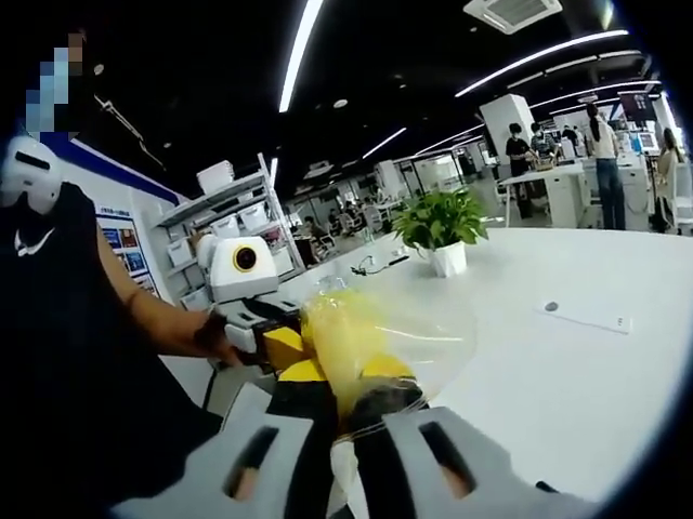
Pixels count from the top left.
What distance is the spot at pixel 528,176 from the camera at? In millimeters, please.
Approx. 2232 mm
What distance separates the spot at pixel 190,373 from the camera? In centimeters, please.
Approx. 157.1 cm
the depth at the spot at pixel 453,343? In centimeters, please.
Approx. 48.0 cm
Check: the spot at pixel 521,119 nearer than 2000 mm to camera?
Nope
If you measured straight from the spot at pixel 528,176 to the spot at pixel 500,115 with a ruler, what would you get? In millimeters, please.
Approx. 2374 mm
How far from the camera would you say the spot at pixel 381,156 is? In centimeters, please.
Approx. 525.5 cm
